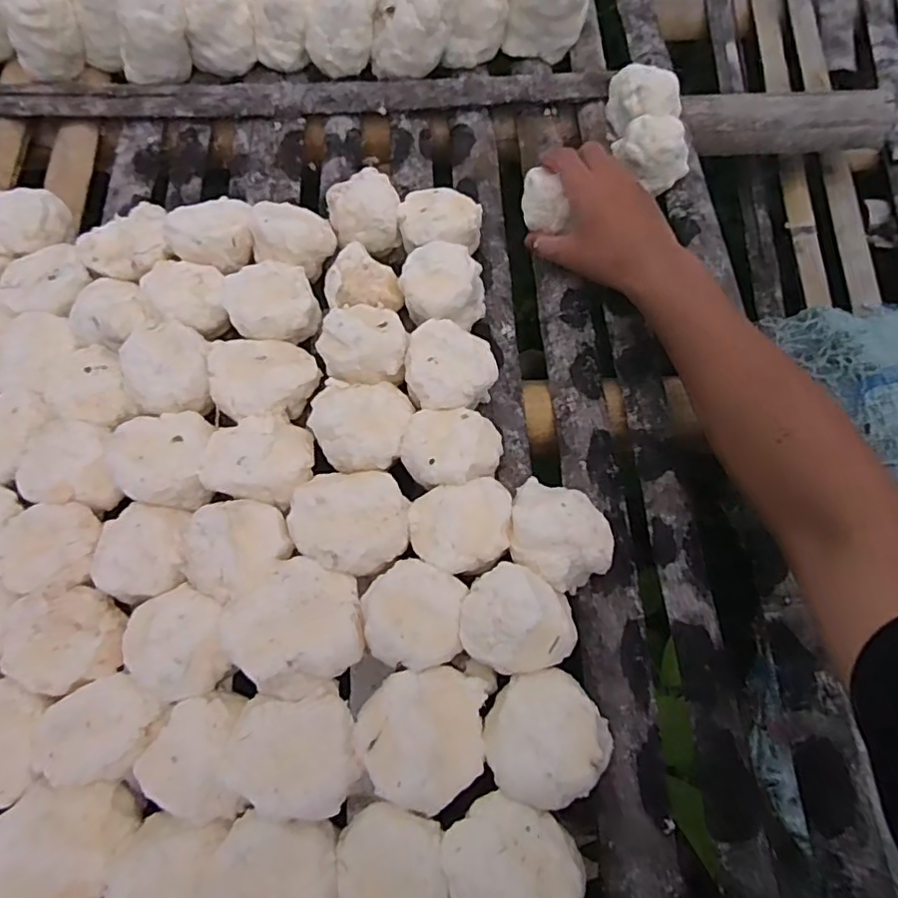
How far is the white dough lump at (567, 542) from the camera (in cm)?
42.8
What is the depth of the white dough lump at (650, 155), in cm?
57.5
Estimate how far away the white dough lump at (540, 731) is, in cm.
37.7
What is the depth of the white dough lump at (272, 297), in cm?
52.1
